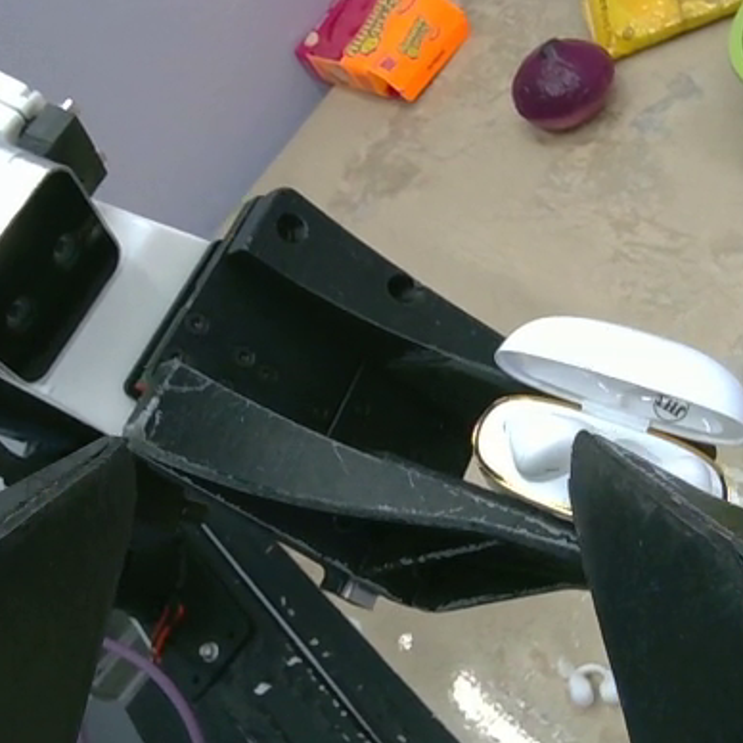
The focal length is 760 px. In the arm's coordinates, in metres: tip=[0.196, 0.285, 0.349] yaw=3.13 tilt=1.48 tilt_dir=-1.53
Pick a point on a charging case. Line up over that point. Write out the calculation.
Charging case: at (636, 387)
Where the gripper would land: (404, 492)
Error right in the image ≈ 0.053 m
Error up in the image ≈ 0.009 m
Image right, in the arm's axes = (cos(yaw), sin(yaw)) = (cos(3.13), sin(3.13)) = (-1.000, 0.012)
Image up, in the arm's axes = (-sin(yaw), cos(yaw)) = (-0.012, -1.000)
Move = error right · image right + error up · image up = 0.053 · (-1.000, 0.012) + 0.009 · (-0.012, -1.000) = (-0.053, -0.008) m
New position = tip + move = (0.196, 0.285) + (-0.053, -0.008) = (0.143, 0.277) m
Distance to move = √((-0.053)² + (-0.008)²) = 0.054 m
Lined up to begin with (within 0.02 m)? 0.054 ≥ 0.02, so no
